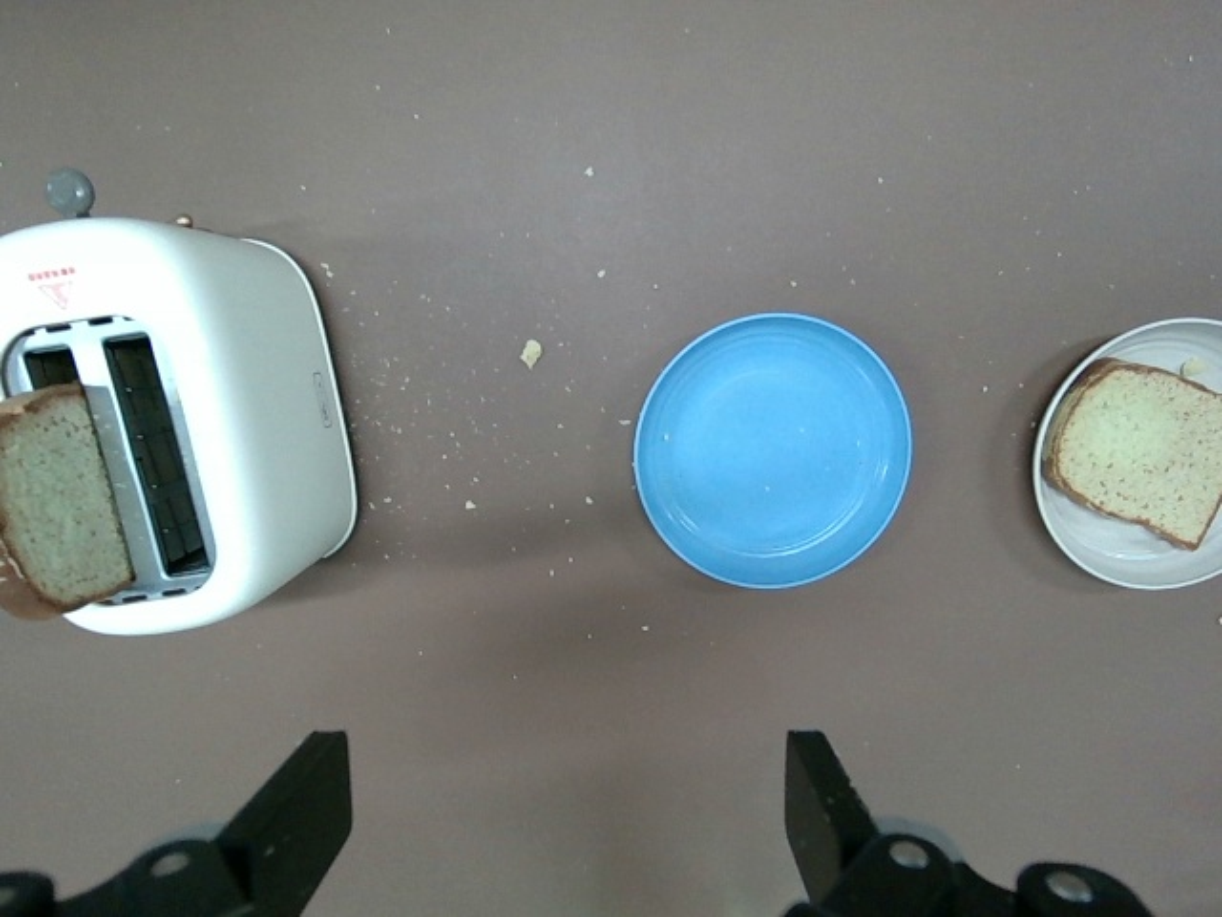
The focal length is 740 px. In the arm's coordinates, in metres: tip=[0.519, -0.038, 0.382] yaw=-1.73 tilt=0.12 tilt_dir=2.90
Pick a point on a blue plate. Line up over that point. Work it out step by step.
Blue plate: at (774, 430)
Spot straight below the gripper: (608, 442)
Gap right in the image ≈ 0.121 m
Gap up in the image ≈ 0.007 m
Image right, in the arm's axes = (cos(yaw), sin(yaw)) = (cos(-1.73), sin(-1.73)) = (-0.159, -0.987)
Image up, in the arm's axes = (-sin(yaw), cos(yaw)) = (0.987, -0.159)
Move = gap right × image right + gap up × image up = 0.121 × (-0.159, -0.987) + 0.007 × (0.987, -0.159) = (-0.012, -0.121) m
New position = tip + move = (0.519, -0.038) + (-0.012, -0.121) = (0.507, -0.159) m
Length of the move = √((-0.012)² + (-0.121)²) = 0.122 m
Already lined up (within 0.02 m)? 0.122 ≥ 0.02, so no
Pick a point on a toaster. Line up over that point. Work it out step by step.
Toaster: at (188, 329)
Spot straight below the gripper: (608, 442)
Gap right in the image ≈ -0.211 m
Gap up in the image ≈ 0.090 m
Image right, in the arm's axes = (cos(yaw), sin(yaw)) = (cos(-1.73), sin(-1.73)) = (-0.159, -0.987)
Image up, in the arm's axes = (-sin(yaw), cos(yaw)) = (0.987, -0.159)
Move = gap right × image right + gap up × image up = -0.211 × (-0.159, -0.987) + 0.090 × (0.987, -0.159) = (0.122, 0.194) m
New position = tip + move = (0.519, -0.038) + (0.122, 0.194) = (0.641, 0.156) m
Length of the move = √(0.122² + 0.194²) = 0.229 m
Already lined up (within 0.02 m)? 0.229 ≥ 0.02, so no
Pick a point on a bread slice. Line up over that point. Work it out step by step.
Bread slice: at (65, 558)
Spot straight below the gripper: (608, 442)
Gap right in the image ≈ -0.258 m
Gap up in the image ≈ -0.018 m
Image right, in the arm's axes = (cos(yaw), sin(yaw)) = (cos(-1.73), sin(-1.73)) = (-0.159, -0.987)
Image up, in the arm's axes = (-sin(yaw), cos(yaw)) = (0.987, -0.159)
Move = gap right × image right + gap up × image up = -0.258 × (-0.159, -0.987) + (-0.018) × (0.987, -0.159) = (0.023, 0.258) m
New position = tip + move = (0.519, -0.038) + (0.023, 0.258) = (0.542, 0.220) m
Length of the move = √(0.023² + 0.258²) = 0.259 m
Already lined up (within 0.02 m)? 0.259 ≥ 0.02, so no
